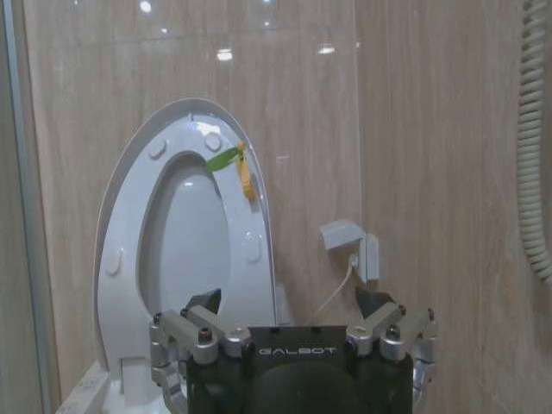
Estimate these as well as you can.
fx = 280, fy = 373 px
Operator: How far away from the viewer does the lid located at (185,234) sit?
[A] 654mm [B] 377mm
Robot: A
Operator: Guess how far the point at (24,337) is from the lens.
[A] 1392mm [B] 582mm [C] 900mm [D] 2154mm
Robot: C
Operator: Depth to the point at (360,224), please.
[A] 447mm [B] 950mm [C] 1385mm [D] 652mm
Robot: B
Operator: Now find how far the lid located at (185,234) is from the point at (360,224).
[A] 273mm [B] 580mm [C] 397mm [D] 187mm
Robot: B
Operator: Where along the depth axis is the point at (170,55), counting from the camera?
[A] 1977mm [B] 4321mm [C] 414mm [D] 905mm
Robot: D
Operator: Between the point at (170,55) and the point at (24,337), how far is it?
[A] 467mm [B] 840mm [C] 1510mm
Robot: B
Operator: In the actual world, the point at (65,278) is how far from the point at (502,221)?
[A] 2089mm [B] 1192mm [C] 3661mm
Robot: B
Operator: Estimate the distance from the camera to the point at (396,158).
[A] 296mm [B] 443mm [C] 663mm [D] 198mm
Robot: C
